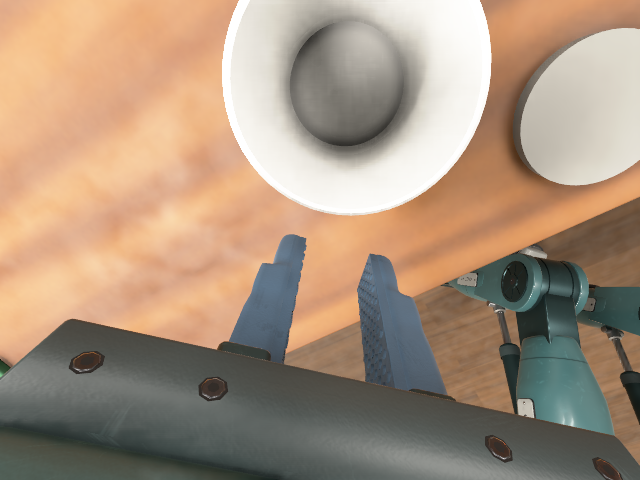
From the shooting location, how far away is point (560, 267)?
565 millimetres

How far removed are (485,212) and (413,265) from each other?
2.02 inches

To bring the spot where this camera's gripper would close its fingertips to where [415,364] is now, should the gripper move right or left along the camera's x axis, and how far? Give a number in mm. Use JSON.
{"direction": "right", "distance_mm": 20}

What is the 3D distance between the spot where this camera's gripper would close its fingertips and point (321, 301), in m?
0.077

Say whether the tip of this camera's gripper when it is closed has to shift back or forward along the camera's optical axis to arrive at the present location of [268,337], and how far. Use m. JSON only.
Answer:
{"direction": "back", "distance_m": 0.066}

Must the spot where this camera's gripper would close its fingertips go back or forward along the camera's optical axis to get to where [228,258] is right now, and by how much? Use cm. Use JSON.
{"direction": "forward", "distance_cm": 6.0}

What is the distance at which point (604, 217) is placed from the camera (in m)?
1.000

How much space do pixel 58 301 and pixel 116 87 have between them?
0.515ft

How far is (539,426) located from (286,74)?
0.150 meters

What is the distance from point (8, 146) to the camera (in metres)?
0.188

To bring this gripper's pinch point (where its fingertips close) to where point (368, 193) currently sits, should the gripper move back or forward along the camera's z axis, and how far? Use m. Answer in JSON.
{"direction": "back", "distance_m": 0.043}

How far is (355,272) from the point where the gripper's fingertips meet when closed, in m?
0.063

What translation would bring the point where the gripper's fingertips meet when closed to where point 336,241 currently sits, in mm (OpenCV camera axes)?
(4, -10, 51)

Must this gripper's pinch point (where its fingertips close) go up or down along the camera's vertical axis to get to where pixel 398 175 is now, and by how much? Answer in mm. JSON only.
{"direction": "up", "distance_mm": 32}

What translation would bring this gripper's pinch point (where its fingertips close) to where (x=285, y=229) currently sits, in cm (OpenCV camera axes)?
(-2.7, -1.7, 5.0)

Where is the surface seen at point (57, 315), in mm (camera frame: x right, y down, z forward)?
(-188, 54, 239)

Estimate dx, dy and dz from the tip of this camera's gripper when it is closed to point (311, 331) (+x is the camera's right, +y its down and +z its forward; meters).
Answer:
(-0.012, 0.053, 0.082)

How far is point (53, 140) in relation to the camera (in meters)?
0.186

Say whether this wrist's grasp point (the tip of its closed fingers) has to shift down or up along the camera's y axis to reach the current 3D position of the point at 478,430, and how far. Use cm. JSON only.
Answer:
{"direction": "down", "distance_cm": 2.4}

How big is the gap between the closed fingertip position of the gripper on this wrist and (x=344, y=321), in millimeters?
90
